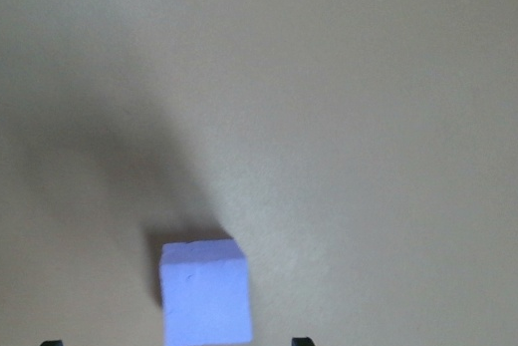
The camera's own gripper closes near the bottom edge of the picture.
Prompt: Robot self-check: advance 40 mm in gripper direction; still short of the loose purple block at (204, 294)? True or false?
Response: True

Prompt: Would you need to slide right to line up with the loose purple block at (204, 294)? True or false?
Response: True

